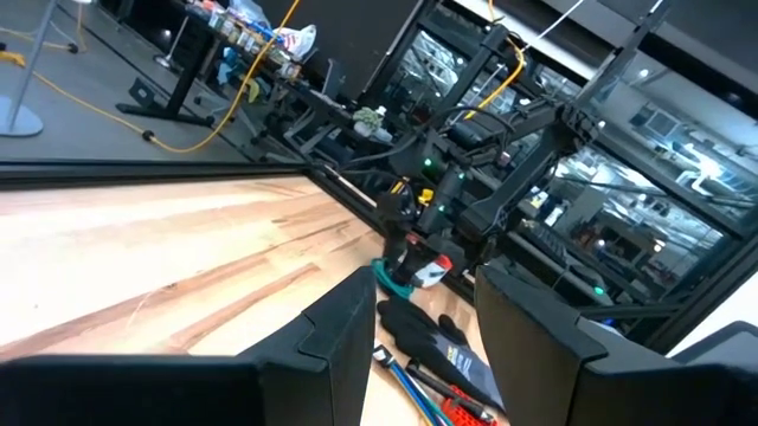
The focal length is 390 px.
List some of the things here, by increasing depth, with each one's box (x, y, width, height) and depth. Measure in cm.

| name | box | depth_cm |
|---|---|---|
| black marker | [405, 360, 90, 64] | 43.2 |
| black glove | [377, 296, 128, 116] | 49.7 |
| black desk | [285, 80, 107, 74] | 206.8 |
| green potted plant | [353, 106, 30, 31] | 209.2 |
| black desk | [116, 7, 98, 120] | 283.5 |

